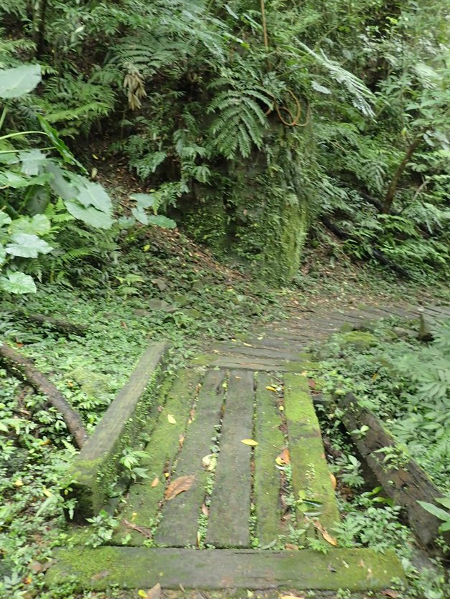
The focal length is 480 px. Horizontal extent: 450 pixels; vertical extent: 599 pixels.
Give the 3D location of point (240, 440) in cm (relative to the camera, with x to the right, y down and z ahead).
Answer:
(10, 92, 311)

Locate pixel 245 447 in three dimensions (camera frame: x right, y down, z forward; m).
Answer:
(0.13, 0.94, 3.05)

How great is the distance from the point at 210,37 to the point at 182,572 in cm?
579

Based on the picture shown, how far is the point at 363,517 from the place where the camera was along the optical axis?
2.48m

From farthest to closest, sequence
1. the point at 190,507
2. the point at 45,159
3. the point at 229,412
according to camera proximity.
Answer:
the point at 45,159 → the point at 229,412 → the point at 190,507

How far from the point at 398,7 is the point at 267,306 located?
850cm

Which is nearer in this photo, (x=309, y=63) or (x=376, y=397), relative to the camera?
(x=376, y=397)

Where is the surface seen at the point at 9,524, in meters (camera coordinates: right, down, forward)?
(-0.99, 1.03, 2.18)

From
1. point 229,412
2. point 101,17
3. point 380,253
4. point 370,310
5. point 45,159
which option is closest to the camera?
point 229,412

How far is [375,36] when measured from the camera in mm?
10888

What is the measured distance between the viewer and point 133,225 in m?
5.92

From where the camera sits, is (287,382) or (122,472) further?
(287,382)

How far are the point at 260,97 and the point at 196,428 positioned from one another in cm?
466

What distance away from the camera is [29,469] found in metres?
2.52

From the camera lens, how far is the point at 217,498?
8.38 feet

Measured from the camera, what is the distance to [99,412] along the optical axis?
10.2 ft

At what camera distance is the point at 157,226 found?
640 centimetres

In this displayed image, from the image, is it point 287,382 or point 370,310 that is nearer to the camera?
point 287,382

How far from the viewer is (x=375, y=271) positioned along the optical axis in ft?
29.6

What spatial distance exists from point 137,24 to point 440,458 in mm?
6004

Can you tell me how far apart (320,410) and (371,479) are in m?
0.94

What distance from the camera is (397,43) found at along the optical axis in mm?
10282

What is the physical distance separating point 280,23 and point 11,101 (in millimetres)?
4112
